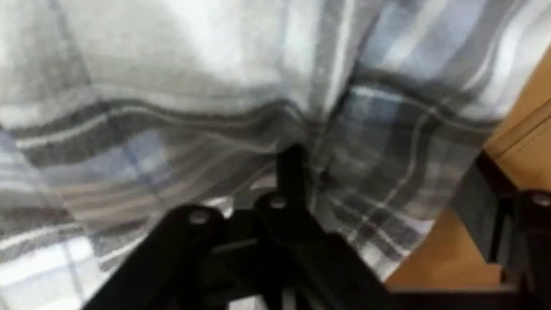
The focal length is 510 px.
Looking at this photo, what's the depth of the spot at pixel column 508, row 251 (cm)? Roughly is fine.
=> Its depth is about 13 centimeters.
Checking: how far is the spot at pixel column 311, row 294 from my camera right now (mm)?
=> The camera is 91 millimeters from the spot at pixel column 311, row 294.
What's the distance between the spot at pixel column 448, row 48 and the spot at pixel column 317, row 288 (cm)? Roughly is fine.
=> I get 7 centimeters.
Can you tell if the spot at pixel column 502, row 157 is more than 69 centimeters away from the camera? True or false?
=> false
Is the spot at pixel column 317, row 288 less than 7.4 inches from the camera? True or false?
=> true
